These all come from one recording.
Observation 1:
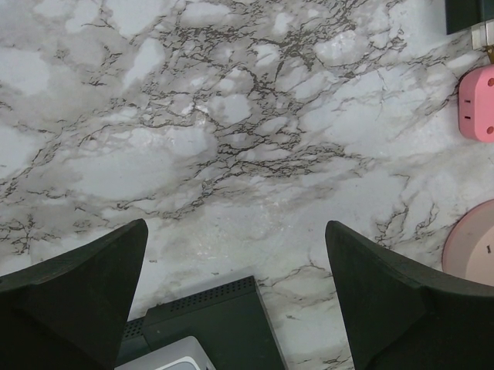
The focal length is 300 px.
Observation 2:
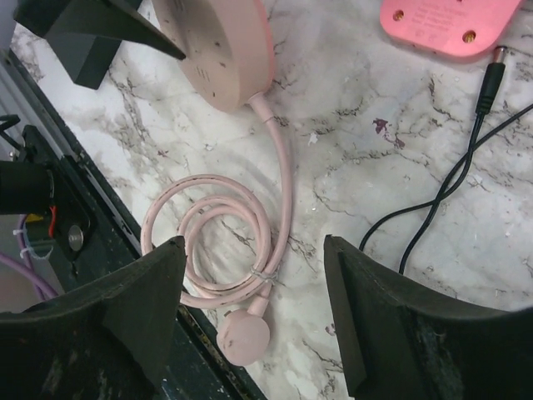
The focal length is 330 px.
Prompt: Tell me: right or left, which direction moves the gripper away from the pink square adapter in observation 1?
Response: Left.

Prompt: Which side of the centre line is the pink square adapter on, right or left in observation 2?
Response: Right.

